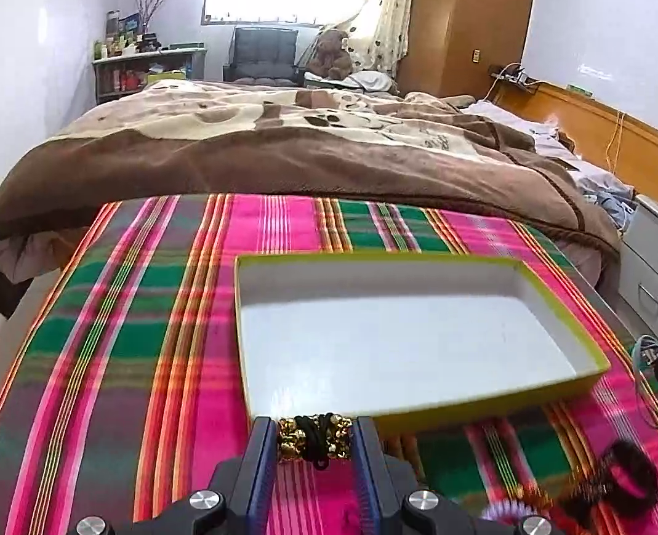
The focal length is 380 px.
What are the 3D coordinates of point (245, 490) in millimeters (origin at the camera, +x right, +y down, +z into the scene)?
(-19, 49, 72)

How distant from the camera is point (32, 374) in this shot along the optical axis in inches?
7.60

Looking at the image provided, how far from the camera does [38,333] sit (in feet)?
0.735

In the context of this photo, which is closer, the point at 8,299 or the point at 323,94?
the point at 8,299

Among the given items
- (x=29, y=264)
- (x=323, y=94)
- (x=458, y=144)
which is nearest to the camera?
(x=29, y=264)

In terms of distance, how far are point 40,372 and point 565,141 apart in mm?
2065

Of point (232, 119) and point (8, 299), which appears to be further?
point (232, 119)

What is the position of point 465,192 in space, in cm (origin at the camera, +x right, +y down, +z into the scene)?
(31.2, -18.1, 82.6)

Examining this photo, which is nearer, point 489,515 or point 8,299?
point 489,515

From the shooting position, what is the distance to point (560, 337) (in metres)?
0.298

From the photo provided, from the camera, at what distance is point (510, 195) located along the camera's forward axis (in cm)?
86.6

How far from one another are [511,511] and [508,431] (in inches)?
2.51

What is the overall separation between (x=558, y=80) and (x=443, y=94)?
0.734 m

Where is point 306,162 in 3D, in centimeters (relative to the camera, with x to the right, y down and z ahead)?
(-4.7, -22.5, 78.9)

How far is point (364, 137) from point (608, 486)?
971 millimetres

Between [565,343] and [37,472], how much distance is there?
1.350ft

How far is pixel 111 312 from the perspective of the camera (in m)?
0.259

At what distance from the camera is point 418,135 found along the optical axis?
117.5 centimetres

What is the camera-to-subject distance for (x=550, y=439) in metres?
0.213

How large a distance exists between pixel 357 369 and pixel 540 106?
2.179 meters

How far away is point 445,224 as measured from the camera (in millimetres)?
475

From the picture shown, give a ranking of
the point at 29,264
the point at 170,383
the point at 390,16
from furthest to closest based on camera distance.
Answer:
1. the point at 390,16
2. the point at 29,264
3. the point at 170,383

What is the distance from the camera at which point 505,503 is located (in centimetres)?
16.5
